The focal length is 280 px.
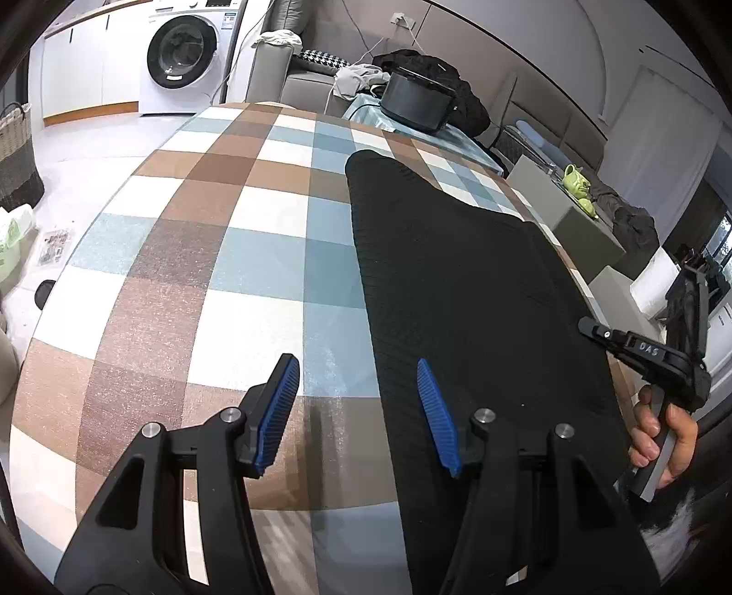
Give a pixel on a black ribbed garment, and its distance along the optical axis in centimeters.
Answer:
(457, 284), 27.8 centimeters

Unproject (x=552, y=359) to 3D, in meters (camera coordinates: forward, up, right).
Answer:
(0.255, -0.068, 0.203)

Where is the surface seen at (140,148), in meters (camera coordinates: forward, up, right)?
(1.098, 0.876, -1.317)

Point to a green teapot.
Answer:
(577, 180)

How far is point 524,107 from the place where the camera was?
87.67 inches

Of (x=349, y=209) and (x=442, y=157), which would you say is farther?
(x=442, y=157)

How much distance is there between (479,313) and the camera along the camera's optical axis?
10.36 inches

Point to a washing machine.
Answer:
(182, 54)

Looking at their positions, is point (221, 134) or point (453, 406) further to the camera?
point (221, 134)

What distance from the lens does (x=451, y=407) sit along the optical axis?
8.9cm

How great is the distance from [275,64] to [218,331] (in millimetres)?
1653

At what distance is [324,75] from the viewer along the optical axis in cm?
136.7

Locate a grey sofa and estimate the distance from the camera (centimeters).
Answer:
(292,77), 123.6 centimeters

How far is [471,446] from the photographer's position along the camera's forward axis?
0.072 m

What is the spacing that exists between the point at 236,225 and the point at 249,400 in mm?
206

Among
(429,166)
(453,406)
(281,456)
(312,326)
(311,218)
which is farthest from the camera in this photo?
(429,166)

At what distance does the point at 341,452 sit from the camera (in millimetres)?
160

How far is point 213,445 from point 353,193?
31.7 centimetres

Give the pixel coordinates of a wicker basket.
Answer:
(15,155)

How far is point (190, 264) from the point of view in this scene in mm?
201

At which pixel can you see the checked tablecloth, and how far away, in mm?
(237, 256), 223 mm

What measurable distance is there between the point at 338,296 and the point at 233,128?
0.367 m

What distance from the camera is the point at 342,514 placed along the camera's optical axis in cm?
13.4
